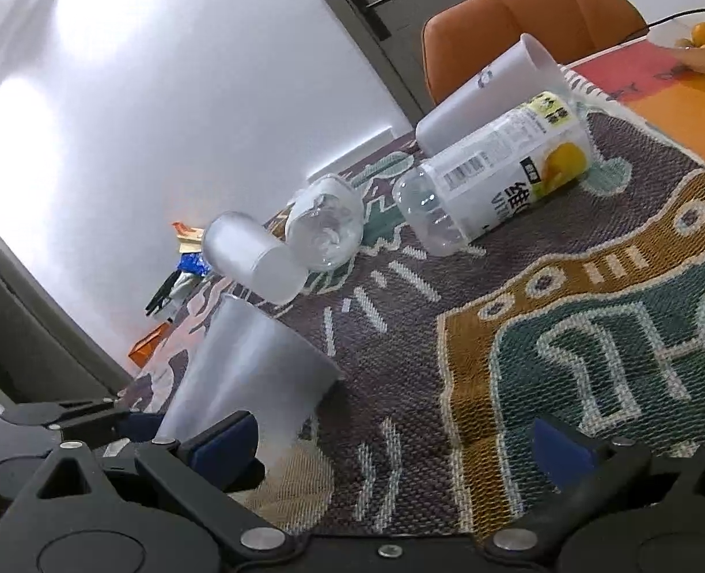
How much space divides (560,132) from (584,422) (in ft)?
0.57

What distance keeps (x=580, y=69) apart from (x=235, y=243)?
1.598 ft

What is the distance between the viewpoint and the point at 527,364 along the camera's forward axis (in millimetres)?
168

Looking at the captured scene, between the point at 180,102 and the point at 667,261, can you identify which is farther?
the point at 180,102

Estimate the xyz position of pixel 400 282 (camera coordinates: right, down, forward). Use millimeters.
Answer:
(33, -3, 295)

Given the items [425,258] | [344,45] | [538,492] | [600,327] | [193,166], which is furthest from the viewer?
[193,166]

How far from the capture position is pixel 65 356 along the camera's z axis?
244.5 cm

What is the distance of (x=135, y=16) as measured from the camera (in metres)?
1.50

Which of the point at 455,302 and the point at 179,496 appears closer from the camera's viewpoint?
the point at 179,496

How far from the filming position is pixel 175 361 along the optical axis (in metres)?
0.48

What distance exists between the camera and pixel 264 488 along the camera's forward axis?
218 millimetres

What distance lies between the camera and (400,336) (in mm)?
249

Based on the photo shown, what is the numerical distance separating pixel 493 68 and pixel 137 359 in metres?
2.79

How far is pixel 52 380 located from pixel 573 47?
3.36 m

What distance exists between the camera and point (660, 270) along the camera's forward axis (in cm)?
15.7

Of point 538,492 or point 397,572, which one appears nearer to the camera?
point 397,572

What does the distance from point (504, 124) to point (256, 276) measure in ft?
0.78

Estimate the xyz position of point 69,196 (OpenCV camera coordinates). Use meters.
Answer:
(-1.631, -0.536, 2.042)

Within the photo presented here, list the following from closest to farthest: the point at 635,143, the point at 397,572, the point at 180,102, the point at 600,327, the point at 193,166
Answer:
1. the point at 397,572
2. the point at 600,327
3. the point at 635,143
4. the point at 180,102
5. the point at 193,166

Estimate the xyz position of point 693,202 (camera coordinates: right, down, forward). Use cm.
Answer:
(16.2, -4.4, 15.6)

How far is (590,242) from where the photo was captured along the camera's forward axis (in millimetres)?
202

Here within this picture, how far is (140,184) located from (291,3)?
1158 millimetres

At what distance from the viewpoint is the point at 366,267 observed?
0.34 metres
